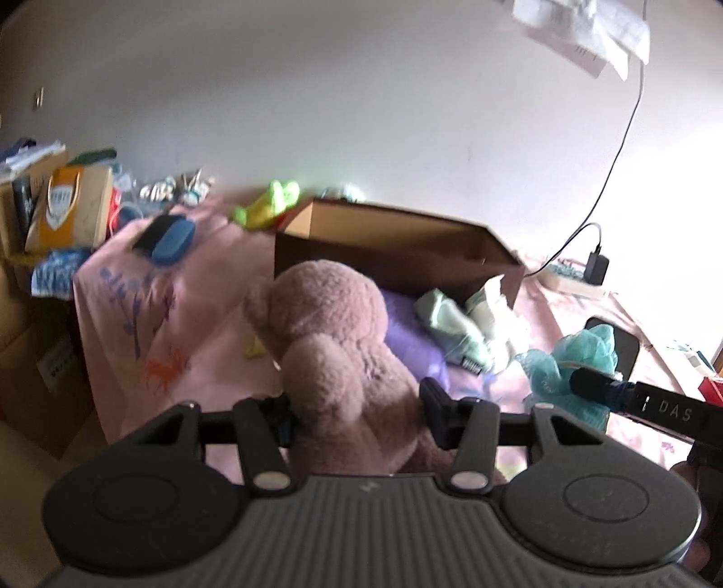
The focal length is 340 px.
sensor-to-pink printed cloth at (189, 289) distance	46.0 cm.
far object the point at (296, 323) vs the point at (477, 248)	The point at (477, 248).
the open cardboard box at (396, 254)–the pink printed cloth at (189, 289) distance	32.0 cm.
